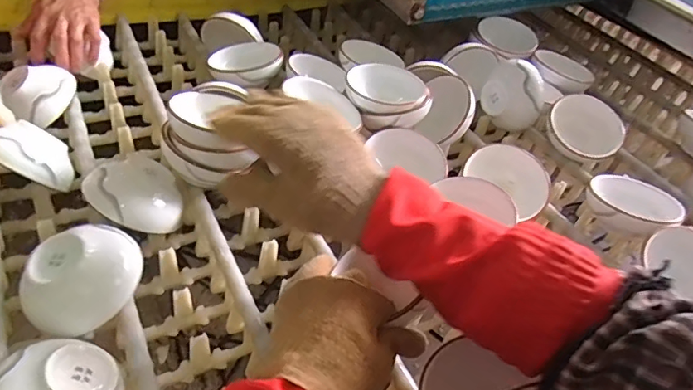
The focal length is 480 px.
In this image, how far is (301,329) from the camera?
37.0 centimetres

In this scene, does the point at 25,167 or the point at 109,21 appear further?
the point at 109,21

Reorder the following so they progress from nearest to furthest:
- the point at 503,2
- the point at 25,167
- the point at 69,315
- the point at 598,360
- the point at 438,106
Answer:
the point at 598,360 → the point at 69,315 → the point at 25,167 → the point at 438,106 → the point at 503,2

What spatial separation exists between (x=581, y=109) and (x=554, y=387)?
509mm

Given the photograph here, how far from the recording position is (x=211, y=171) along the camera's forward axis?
0.528m

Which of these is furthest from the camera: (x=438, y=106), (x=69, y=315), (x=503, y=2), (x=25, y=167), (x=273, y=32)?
(x=273, y=32)

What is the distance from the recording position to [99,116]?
27.27 inches

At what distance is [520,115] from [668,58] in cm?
47.5

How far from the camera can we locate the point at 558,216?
62.4 cm

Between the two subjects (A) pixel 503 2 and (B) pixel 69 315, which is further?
(A) pixel 503 2

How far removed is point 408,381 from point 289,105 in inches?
10.55

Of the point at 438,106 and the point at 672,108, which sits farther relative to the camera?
the point at 672,108

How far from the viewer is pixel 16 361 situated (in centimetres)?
37.6

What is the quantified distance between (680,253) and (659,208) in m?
0.069

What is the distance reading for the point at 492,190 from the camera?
542mm

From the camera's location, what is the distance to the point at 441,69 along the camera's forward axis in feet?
2.251

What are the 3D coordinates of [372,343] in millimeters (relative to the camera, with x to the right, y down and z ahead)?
(20, 112, 365)

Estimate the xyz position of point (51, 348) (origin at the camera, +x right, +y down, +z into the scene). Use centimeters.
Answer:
(-23.9, 12.5, 39.5)

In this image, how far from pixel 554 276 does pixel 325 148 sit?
0.196m

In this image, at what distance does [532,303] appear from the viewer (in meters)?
0.341

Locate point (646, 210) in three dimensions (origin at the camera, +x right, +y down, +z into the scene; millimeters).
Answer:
(380, 19, 612)

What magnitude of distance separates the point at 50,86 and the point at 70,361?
39.8 centimetres

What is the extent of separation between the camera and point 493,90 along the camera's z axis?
729 millimetres
